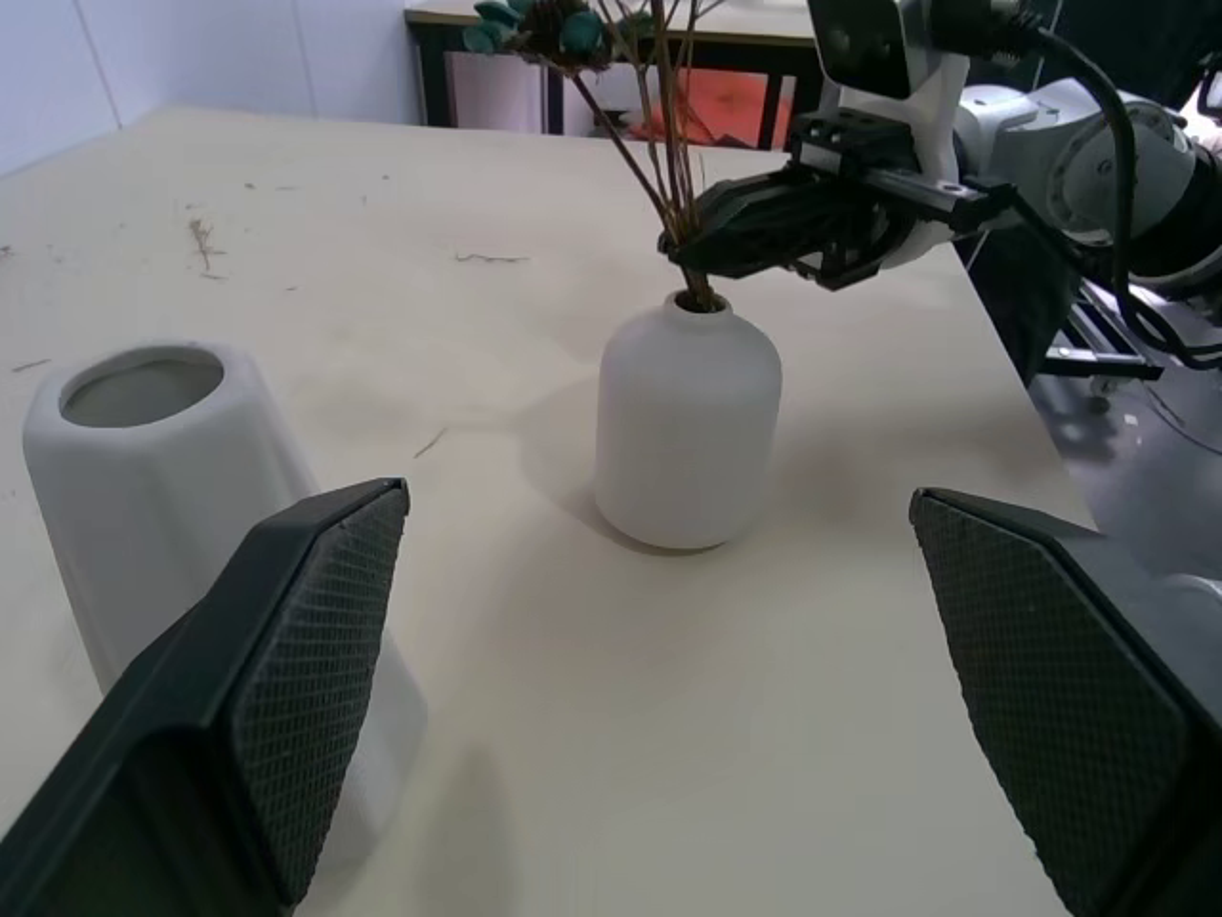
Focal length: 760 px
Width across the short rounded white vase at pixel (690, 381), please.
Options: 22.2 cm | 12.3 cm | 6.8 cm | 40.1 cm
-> 6.8 cm
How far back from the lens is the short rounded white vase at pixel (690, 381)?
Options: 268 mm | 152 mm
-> 268 mm
